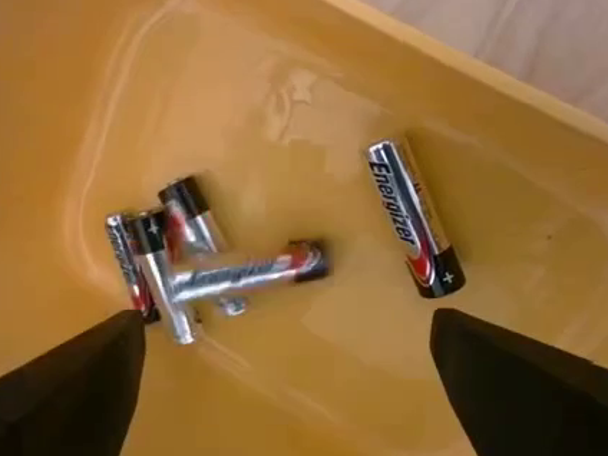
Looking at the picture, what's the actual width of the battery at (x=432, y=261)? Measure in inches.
0.5 in.
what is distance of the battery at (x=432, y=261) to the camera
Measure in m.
0.140 m.
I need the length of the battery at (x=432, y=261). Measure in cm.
5.1 cm.
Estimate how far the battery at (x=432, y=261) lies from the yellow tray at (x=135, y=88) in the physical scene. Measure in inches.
4.5 in.
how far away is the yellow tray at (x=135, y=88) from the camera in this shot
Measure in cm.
15.9 cm.
